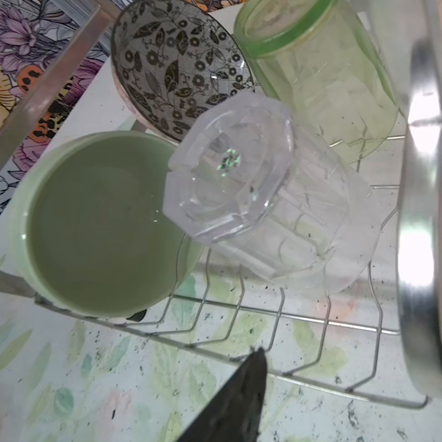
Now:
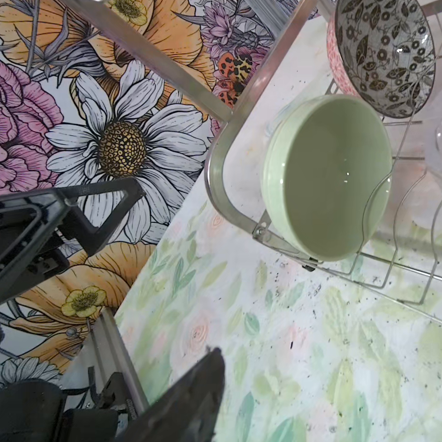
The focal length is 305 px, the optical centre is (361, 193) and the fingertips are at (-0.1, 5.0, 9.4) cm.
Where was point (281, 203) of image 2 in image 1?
[29, 264]
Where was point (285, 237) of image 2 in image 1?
[52, 301]
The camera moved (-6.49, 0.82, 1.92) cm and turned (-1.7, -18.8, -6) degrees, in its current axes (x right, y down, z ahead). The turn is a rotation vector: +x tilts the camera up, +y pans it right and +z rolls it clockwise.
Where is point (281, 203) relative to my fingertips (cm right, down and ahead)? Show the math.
Match in image 1: (29, 264)
Lens distortion: small
Without the rotation = (29, 264) rotated by (1.7, 18.8, 6) degrees = (192, 217)
Disparity in x = 192 - 281 = -89 px
Pixels from centre = 192 - 361 = -169 px
Depth = (focal length × move right - pixels from centre × move ahead) / disparity = (305 × (-6.49) - (-169) × 1.92) / (-89) = (-1979.45 - (-324.48)) / (-89) = -1654.97 / (-89) = 18.6 cm
Right of the camera = (x - centre x) × depth / focal length = (281 - 361) × 18.6 / 305 = -4.9 cm
Down from the camera = (y - centre y) × depth / focal length = (203 - 193) × 18.6 / 305 = 0.6 cm
From the fingertips = (right, down, depth) - fingertips = (-4.9, 0.6, 18.6) - (-0.1, 5.0, 9.4) = (-4.8, -4.4, 9.2) cm
Between the fingers? no
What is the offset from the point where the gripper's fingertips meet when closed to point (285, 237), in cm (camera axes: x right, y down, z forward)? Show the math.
Match in image 1: (52, 301)
Lens distortion: small
Without the rotation = (52, 301) rotated by (1.7, 18.8, 6) degrees = (203, 248)
Disparity in x = 203 - 285 = -82 px
Pixels from centre = 203 - 361 = -158 px
Depth = (focal length × move right - pixels from centre × move ahead) / disparity = (305 × (-6.49) - (-158) × 1.92) / (-82) = (-1979.45 - (-303.36)) / (-82) = -1676.09 / (-82) = 20.4 cm
Right of the camera ≈ -5.1 cm
Down from the camera ≈ 2.8 cm
From the fingertips = (right, down, depth) - fingertips = (-5.1, 2.8, 20.4) - (-0.1, 5.0, 9.4) = (-5.0, -2.2, 11.0) cm
Between the fingers? no
